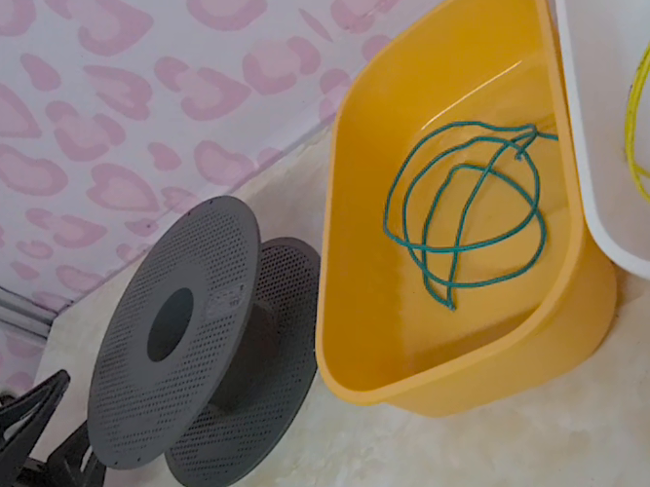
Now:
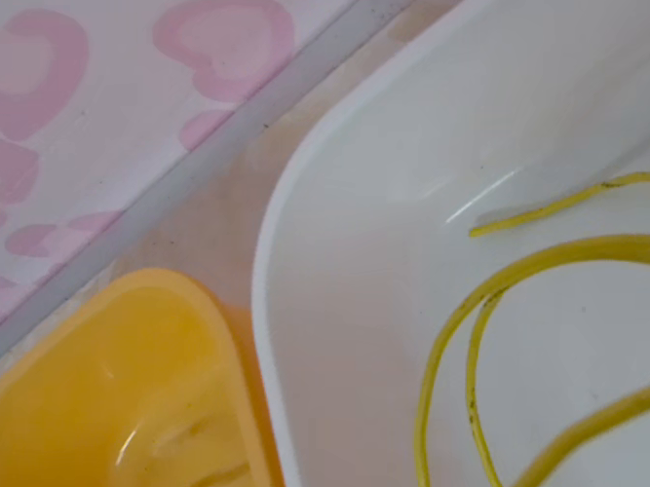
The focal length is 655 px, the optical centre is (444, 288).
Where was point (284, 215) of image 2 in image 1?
out of view
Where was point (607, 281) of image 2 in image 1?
out of view
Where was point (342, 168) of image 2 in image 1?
out of view
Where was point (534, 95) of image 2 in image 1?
out of view
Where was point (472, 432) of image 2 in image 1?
out of view
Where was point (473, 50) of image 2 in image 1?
out of view
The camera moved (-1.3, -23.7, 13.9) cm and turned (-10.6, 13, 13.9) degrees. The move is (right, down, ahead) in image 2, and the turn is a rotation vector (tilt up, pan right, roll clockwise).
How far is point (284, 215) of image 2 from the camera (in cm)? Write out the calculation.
In image 1: out of view, so can't triangulate
Estimated depth: about 18.4 cm
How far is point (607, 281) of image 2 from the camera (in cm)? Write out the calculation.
In image 1: out of view, so can't triangulate
Estimated depth: about 19.8 cm
